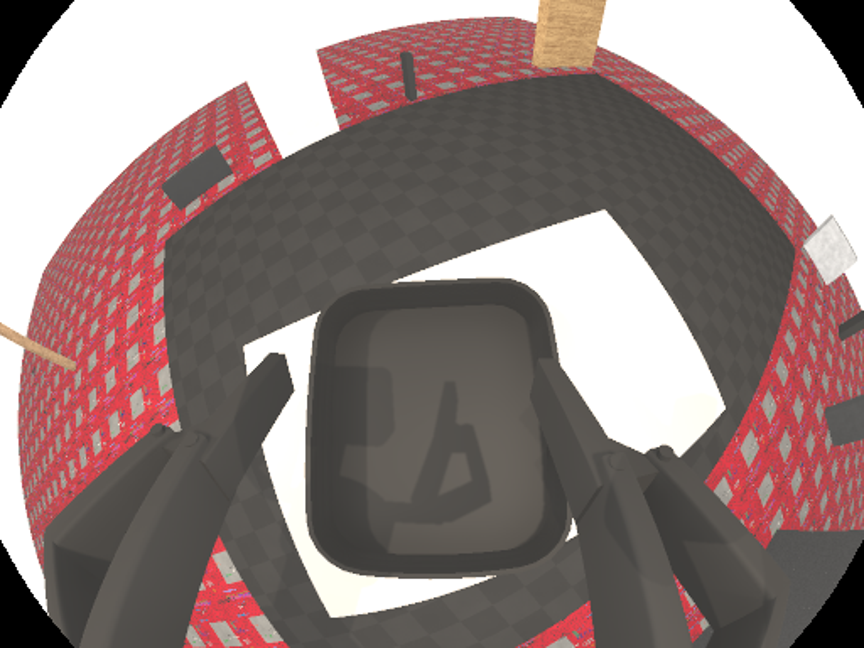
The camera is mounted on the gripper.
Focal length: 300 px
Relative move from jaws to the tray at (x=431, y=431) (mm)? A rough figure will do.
6 millimetres to the right, 118 millimetres down, 92 millimetres forward

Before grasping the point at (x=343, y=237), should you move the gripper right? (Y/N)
N

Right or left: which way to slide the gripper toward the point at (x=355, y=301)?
left

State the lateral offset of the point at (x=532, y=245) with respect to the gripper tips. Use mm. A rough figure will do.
112 millimetres to the right

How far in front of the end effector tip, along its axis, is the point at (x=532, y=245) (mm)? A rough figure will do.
about 230 millimetres

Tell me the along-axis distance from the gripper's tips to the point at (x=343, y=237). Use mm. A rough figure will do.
about 250 millimetres

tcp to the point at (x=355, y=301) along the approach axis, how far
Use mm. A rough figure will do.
about 156 millimetres

